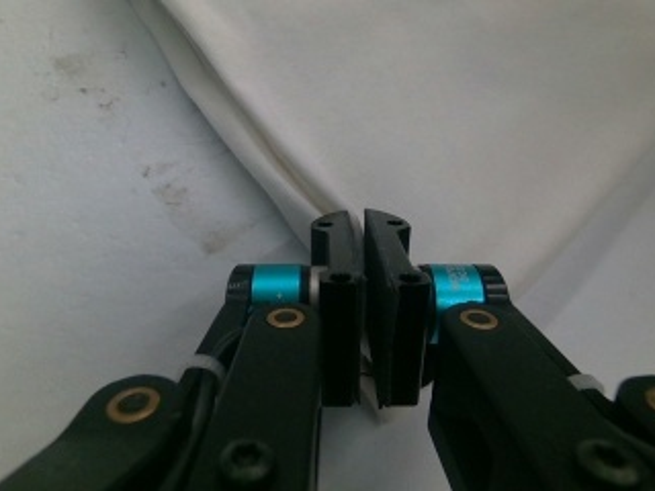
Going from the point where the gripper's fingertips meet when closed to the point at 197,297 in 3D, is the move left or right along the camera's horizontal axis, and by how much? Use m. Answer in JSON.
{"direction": "left", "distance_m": 0.038}

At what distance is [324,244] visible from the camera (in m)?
0.09

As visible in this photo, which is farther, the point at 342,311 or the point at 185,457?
the point at 342,311

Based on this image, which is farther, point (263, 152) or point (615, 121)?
point (615, 121)

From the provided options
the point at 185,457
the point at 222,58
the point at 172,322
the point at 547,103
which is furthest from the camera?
the point at 547,103

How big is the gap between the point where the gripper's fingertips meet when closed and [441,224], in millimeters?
26

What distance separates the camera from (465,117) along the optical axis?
5.70 inches

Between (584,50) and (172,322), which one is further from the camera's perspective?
(584,50)

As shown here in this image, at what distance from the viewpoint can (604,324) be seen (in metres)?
0.13

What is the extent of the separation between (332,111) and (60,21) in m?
0.09

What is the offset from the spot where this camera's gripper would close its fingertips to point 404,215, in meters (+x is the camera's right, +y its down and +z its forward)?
(0.013, -0.015, 0.001)

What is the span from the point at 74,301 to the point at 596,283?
5.54 inches

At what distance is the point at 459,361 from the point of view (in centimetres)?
6.7

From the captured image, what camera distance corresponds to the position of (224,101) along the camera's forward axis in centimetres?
12.0

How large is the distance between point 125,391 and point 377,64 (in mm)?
127

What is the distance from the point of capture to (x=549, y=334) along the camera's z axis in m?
0.12

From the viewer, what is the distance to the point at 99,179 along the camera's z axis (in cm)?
11.2

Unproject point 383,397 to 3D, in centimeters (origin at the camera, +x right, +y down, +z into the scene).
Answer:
(1.1, 3.0, 8.7)

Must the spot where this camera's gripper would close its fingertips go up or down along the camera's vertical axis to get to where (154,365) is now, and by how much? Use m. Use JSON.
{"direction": "down", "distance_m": 0.019}

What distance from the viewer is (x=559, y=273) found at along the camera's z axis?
0.432 ft

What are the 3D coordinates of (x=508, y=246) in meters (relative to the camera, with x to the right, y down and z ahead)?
(0.048, 0.000, 0.118)

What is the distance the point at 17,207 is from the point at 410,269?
0.304 feet

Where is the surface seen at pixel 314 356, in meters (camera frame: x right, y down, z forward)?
(-0.002, 0.016, 0.064)

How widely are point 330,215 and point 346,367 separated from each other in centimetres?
3.3

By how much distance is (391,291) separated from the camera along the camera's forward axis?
0.08m

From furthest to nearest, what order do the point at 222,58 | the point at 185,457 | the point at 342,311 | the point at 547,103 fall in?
the point at 547,103 → the point at 222,58 → the point at 342,311 → the point at 185,457

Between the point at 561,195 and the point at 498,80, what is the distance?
0.164ft
